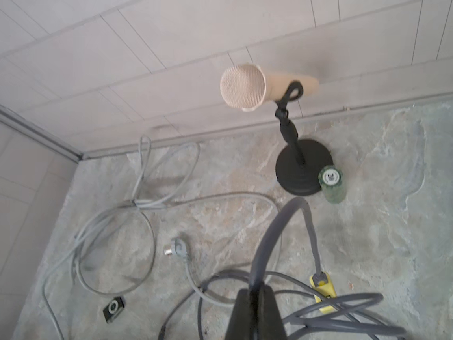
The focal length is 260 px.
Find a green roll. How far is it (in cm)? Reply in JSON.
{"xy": [331, 175], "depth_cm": 45.3}
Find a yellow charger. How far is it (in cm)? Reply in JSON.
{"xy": [323, 285], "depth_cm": 43.4}
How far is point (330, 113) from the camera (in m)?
0.586
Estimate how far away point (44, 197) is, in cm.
76.2
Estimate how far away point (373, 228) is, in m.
0.451
